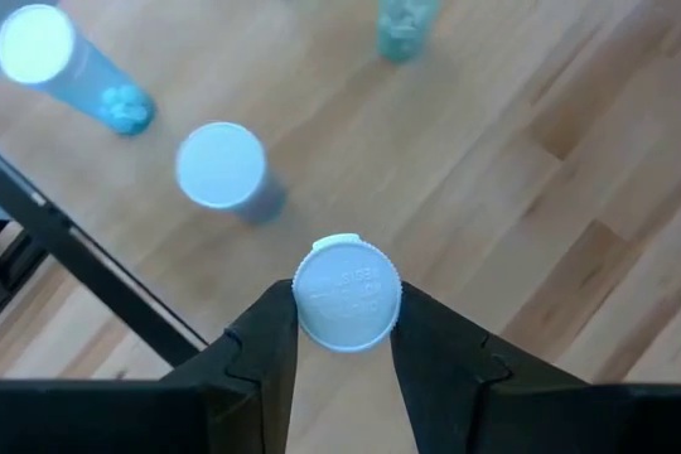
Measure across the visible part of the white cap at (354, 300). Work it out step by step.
Physical size ≈ 2.6 cm
Endpoints: (301, 264), (393, 326)
Size in pixels = √((393 − 301)² + (326 − 264)²) = 111 px
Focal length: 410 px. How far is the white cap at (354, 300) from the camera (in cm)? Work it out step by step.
Distance from the camera = focal length × physical size / size in pixels = 410 × 2.6 / 111 = 9.6 cm
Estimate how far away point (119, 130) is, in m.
0.180
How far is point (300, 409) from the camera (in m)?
0.308
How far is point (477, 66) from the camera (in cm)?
17.4
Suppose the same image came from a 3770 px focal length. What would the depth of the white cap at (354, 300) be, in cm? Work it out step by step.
Distance from the camera = focal length × physical size / size in pixels = 3770 × 2.6 / 111 = 88.3 cm
